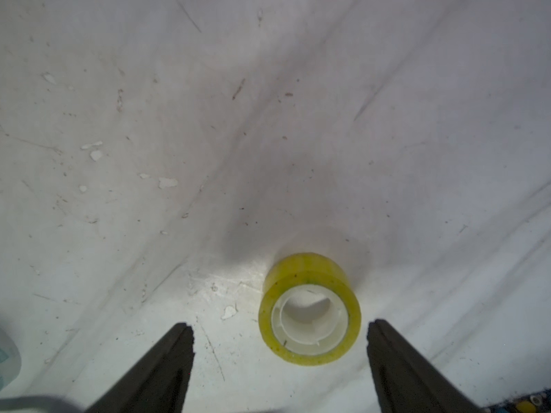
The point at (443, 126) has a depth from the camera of 0.103 metres.
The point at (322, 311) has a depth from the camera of 0.124 metres.
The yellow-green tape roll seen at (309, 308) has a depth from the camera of 0.125 metres.
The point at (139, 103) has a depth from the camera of 0.107 metres.
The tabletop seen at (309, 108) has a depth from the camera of 0.104 metres.
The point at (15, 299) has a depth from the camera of 0.135 metres.
